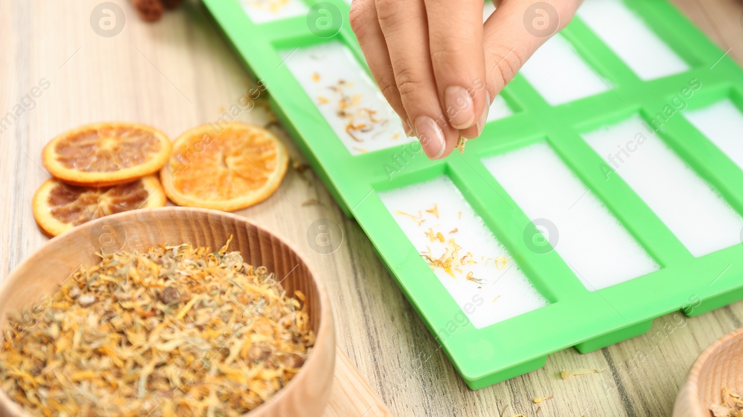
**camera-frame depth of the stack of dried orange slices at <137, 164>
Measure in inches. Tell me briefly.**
About 20 in.

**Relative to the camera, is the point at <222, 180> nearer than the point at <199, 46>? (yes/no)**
yes

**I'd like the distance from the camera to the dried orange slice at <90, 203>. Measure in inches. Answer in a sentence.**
The depth is 20 in.

